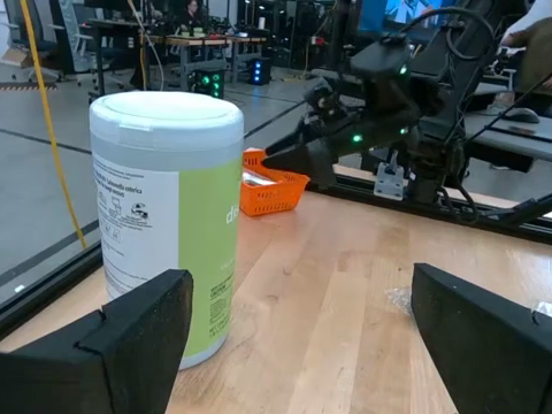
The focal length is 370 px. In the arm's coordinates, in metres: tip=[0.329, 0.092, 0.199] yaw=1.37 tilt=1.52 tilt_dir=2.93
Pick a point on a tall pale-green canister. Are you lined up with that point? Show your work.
Tall pale-green canister: at (166, 219)
Going straight down, the gripper lands: below the image
Offset right in the image ≈ -0.073 m
Offset up in the image ≈ 0.131 m
Image right, in the arm's axes = (cos(yaw), sin(yaw)) = (cos(1.37), sin(1.37)) = (0.199, 0.980)
Image up, in the arm's axes = (-sin(yaw), cos(yaw)) = (-0.980, 0.199)
Move = offset right × image right + offset up × image up = -0.073 × (0.199, 0.980) + 0.131 × (-0.980, 0.199) = (-0.143, -0.045) m
New position = tip + move = (0.329, 0.092) + (-0.143, -0.045) = (0.186, 0.047) m
Distance to move = √((-0.143)² + (-0.045)²) = 0.150 m
Lined up (within 0.02 m)? 0.150 ≥ 0.02, so no
